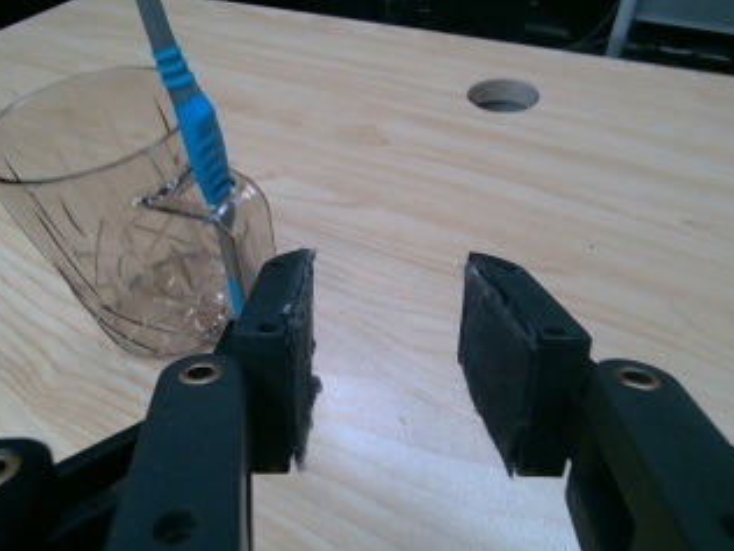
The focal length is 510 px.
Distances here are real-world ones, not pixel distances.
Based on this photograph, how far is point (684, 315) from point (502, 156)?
138 mm

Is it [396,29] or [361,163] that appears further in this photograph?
[396,29]

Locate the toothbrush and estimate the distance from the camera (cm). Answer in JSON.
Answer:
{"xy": [198, 138], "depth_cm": 14.2}

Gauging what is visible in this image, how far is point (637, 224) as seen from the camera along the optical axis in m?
0.26

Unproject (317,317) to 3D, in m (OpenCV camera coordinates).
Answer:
(-0.023, 0.019, 0.234)

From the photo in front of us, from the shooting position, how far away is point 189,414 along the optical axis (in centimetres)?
6.2

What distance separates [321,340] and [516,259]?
0.10 meters

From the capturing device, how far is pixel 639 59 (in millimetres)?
1814

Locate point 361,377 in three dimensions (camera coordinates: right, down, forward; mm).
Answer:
(-3, 42, 210)

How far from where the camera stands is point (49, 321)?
24.2cm

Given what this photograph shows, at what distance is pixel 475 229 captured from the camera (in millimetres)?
269

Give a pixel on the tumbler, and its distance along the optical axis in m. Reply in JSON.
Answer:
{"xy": [117, 212], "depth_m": 0.160}

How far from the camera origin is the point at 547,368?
7.5cm

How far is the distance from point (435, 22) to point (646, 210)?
182.0 centimetres

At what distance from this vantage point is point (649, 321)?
22.1cm

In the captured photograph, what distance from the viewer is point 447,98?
36.7 cm

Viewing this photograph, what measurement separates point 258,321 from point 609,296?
0.656ft

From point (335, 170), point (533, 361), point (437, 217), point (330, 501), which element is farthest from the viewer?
point (335, 170)

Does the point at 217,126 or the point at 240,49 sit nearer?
the point at 217,126
